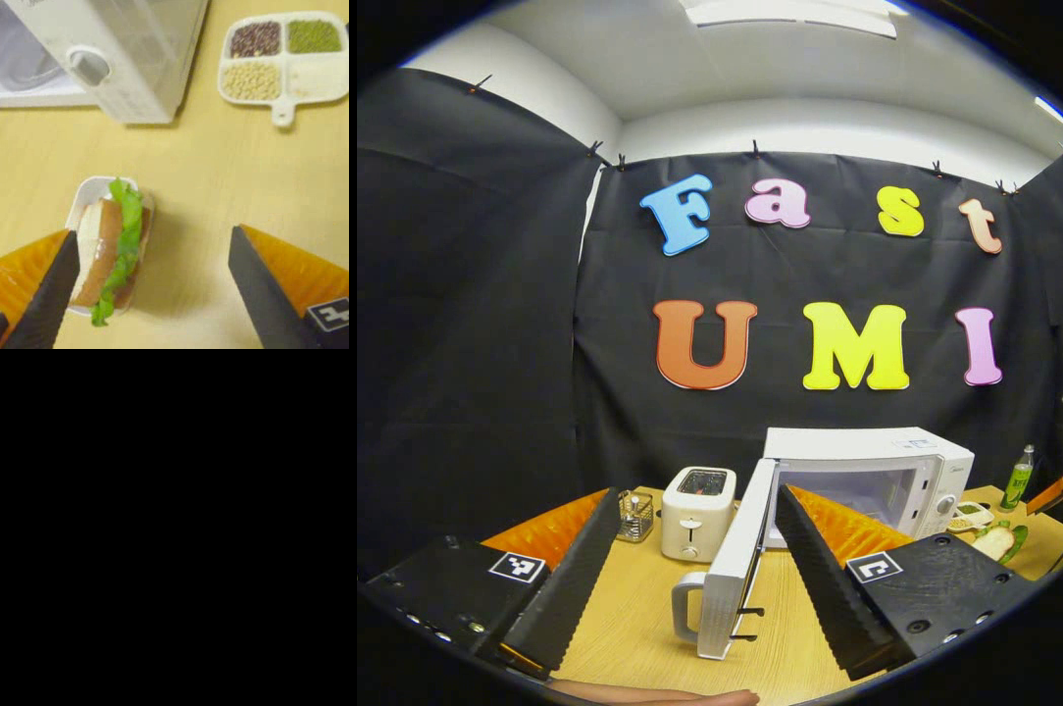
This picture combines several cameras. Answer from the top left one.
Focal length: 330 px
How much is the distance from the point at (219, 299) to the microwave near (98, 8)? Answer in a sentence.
The segment joining the point at (219, 299) and the microwave near (98, 8) has a length of 0.289 m.
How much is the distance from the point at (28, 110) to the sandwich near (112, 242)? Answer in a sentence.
Going straight from the point at (28, 110) to the sandwich near (112, 242) covers 0.410 m.
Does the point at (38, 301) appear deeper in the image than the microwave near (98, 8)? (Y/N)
N
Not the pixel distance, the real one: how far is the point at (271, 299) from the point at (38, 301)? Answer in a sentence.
From the point at (271, 299) to the point at (38, 301) it is 0.074 m.
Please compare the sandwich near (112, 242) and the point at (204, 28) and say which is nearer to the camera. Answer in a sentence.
Looking at the sandwich near (112, 242) and the point at (204, 28), the camera sits closer to the sandwich near (112, 242).
